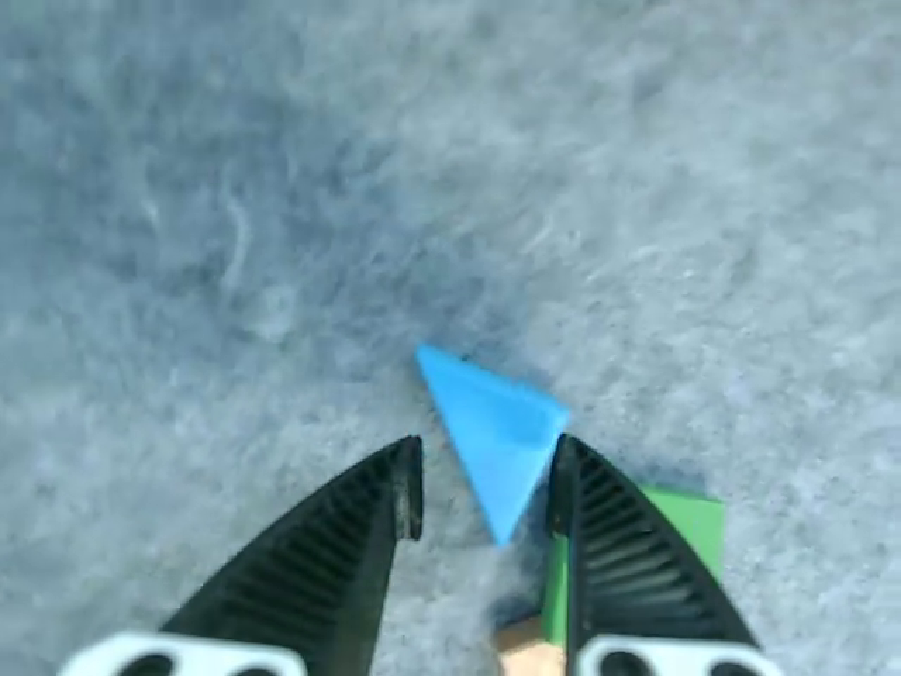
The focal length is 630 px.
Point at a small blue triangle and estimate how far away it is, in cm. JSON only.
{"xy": [504, 426], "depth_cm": 13.1}
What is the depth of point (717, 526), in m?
0.14
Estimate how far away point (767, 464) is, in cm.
14.7
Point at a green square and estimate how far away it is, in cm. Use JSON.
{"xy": [698, 517], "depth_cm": 13.8}
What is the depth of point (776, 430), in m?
0.15
